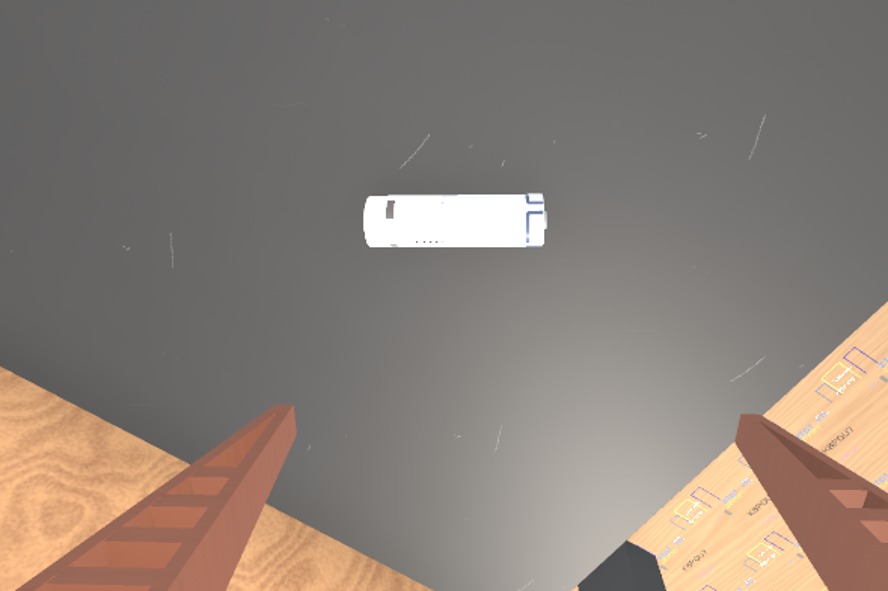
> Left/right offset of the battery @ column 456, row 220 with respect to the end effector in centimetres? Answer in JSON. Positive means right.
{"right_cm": -1.6}
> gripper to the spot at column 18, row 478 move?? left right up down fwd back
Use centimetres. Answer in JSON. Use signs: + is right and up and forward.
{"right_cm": -21.1, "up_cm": -9.6, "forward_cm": 8.4}
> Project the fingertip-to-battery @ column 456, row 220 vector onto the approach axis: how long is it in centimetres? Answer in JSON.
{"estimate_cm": 9.2}
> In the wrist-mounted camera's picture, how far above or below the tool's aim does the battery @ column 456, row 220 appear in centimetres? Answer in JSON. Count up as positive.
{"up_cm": 2.1}
